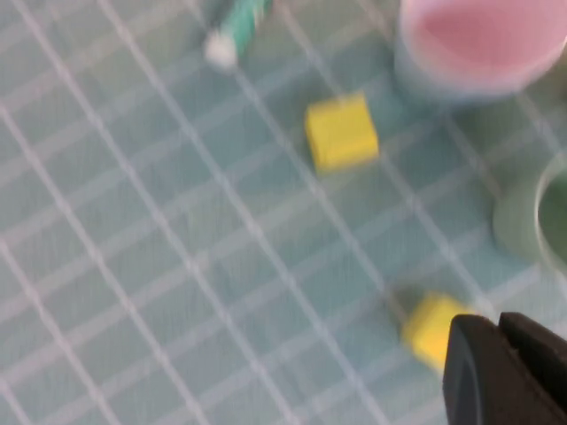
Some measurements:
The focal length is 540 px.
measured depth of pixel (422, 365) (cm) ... 34.5
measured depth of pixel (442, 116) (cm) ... 35.8
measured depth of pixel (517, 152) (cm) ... 35.5
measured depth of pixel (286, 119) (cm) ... 36.1
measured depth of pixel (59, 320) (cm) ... 35.2
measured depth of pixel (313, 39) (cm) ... 36.7
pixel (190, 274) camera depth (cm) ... 35.2
